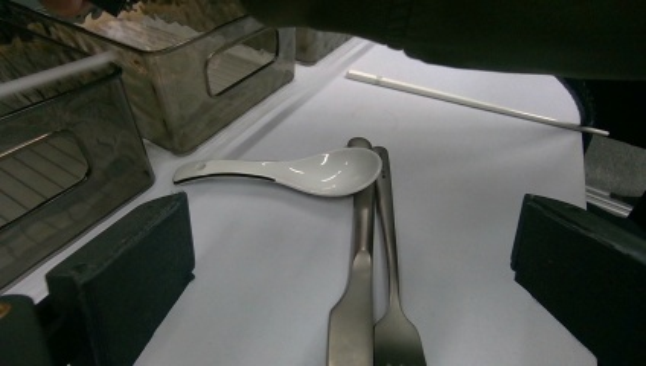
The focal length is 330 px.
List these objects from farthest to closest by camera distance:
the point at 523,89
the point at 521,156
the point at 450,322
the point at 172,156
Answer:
the point at 523,89 > the point at 521,156 > the point at 172,156 > the point at 450,322

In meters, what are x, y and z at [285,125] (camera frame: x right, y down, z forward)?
(-0.029, -0.046, 0.271)

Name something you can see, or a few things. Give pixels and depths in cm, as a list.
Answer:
- fork [393, 304]: 16.6 cm
- white ceramic spoon [328, 173]: 23.3 cm
- metal knife [358, 267]: 18.0 cm

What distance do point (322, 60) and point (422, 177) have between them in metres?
0.191

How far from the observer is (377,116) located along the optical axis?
291 mm

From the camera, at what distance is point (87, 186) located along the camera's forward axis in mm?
174

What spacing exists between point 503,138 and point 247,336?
0.256m

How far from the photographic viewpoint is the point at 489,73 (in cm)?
36.9

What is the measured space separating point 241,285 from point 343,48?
0.310 m

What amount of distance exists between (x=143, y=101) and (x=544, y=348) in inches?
10.40

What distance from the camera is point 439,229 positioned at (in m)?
0.206

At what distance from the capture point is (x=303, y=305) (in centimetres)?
16.5

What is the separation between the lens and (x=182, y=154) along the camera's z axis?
23.4 centimetres

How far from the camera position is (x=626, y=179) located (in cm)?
115.8

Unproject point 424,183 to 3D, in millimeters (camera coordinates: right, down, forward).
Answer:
(73, 1, 234)

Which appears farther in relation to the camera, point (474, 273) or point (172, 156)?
point (172, 156)

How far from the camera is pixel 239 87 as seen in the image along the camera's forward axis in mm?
255
